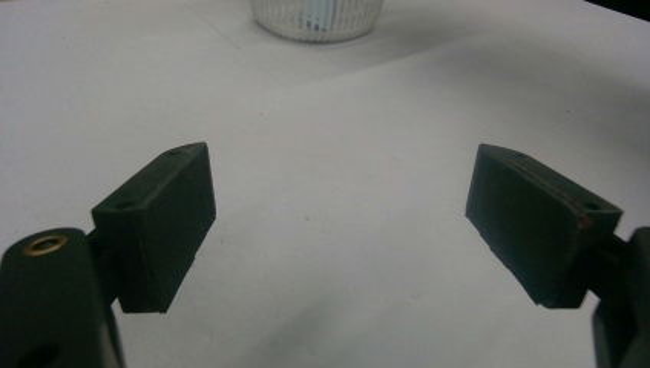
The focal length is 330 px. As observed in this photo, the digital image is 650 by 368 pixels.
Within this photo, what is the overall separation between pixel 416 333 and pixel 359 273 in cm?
3.4

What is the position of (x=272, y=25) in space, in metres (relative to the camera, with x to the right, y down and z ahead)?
(-0.046, -0.139, 0.290)

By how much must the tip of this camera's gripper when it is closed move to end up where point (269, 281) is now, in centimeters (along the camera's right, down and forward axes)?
(-2.9, 4.6, 3.5)

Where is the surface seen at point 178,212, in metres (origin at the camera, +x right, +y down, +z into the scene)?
(-0.036, 0.007, 0.083)

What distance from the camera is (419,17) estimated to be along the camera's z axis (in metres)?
0.37

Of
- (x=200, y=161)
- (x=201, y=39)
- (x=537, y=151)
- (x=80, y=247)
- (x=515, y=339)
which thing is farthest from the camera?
(x=201, y=39)

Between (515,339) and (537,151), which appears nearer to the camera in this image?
(515,339)

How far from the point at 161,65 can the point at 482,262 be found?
0.821 ft

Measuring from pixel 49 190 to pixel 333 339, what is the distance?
151mm

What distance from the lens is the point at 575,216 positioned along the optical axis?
0.07 metres

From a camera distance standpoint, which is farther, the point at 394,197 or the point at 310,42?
the point at 310,42

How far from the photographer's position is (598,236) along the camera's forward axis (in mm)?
67

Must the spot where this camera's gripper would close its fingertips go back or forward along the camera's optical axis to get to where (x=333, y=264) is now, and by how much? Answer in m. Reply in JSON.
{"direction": "forward", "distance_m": 0.045}

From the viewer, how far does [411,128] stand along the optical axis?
9.08 inches

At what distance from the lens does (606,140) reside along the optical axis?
25.1cm

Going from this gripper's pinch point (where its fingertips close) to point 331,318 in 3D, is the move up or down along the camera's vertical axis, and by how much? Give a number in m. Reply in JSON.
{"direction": "down", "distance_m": 0.059}

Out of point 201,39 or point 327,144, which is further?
point 201,39

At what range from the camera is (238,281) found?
0.463 ft

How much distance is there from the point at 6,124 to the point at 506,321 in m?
0.28

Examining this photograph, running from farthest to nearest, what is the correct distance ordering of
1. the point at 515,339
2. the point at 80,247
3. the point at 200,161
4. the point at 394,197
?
1. the point at 394,197
2. the point at 515,339
3. the point at 200,161
4. the point at 80,247

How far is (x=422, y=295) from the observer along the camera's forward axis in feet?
0.48

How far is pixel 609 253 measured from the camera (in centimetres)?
6.6

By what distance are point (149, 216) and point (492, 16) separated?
46.7 centimetres

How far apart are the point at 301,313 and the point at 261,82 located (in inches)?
6.85

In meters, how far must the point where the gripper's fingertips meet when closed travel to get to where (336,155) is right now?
0.10

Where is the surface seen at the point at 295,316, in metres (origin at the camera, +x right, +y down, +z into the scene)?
(-0.012, 0.053, 0.134)

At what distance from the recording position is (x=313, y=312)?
0.447 feet
